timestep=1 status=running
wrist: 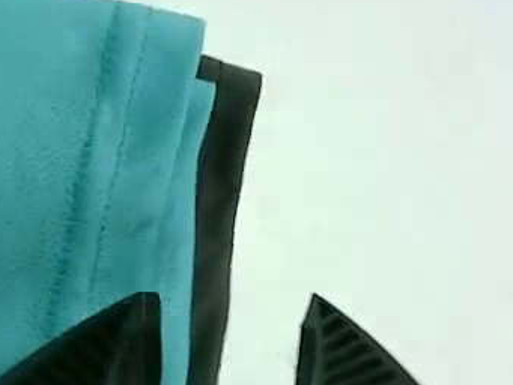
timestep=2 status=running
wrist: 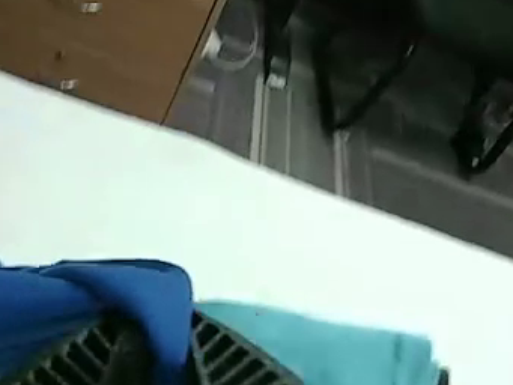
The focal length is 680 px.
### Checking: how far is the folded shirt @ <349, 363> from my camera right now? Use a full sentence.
Seen from the camera, the folded shirt @ <349, 363> lies at a depth of 14.4 in.

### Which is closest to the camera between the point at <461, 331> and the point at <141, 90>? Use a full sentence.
Between the point at <461, 331> and the point at <141, 90>, the lens is nearest to the point at <461, 331>.

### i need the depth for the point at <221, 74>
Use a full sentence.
The camera sees the point at <221, 74> at a depth of 69.9 in.

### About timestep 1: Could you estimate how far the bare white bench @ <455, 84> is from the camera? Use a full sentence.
From where the picture was taken, the bare white bench @ <455, 84> is about 11.2 in away.

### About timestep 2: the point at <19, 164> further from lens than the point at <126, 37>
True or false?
False

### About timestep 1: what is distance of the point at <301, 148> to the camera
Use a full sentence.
The z-distance from the camera to the point at <301, 148> is 9.7 in.

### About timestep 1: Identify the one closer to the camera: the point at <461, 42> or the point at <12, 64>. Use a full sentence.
The point at <461, 42> and the point at <12, 64> differ in depth, and the closer of them is the point at <12, 64>.

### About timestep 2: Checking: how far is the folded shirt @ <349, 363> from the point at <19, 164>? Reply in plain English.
Straight-line distance, the folded shirt @ <349, 363> to the point at <19, 164>: 10.0 in.

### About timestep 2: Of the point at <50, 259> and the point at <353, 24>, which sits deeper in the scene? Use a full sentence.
Of the point at <50, 259> and the point at <353, 24>, the camera is farther from the point at <353, 24>.

